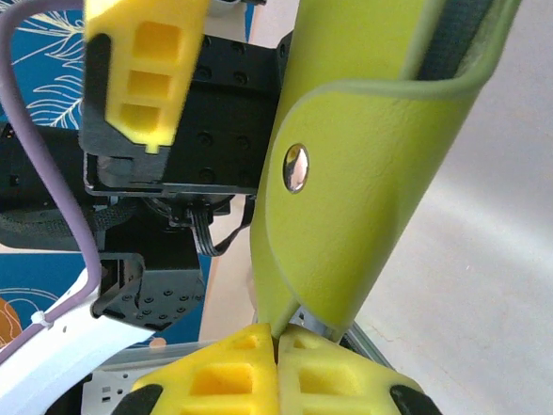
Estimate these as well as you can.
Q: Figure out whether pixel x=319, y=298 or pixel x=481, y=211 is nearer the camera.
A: pixel x=319, y=298
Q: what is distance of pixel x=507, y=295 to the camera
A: 33 cm
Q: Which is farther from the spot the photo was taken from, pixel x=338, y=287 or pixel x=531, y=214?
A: pixel x=531, y=214
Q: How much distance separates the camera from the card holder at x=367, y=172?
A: 7 cm
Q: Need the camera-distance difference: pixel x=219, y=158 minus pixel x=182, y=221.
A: -7 cm
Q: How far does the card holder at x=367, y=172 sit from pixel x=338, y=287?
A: 3 cm
